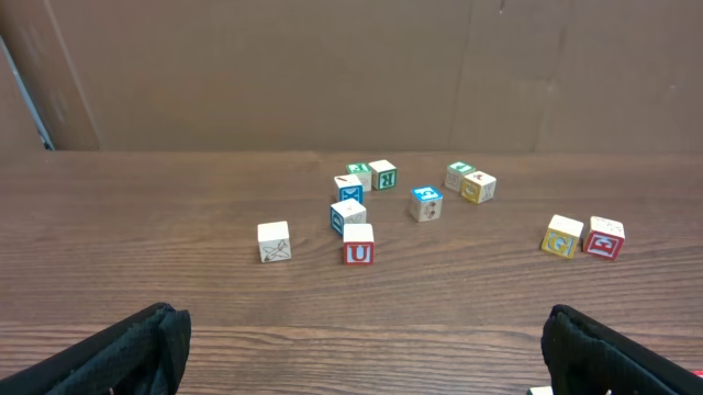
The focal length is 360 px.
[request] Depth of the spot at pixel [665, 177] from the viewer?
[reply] 532 millimetres
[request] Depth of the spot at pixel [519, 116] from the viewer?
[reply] 593 millimetres
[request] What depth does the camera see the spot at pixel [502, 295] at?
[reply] 325 millimetres
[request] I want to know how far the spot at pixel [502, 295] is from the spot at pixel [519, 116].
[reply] 378 millimetres
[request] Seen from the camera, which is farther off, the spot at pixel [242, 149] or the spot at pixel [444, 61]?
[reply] the spot at pixel [242, 149]
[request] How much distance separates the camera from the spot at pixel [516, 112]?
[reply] 589 millimetres
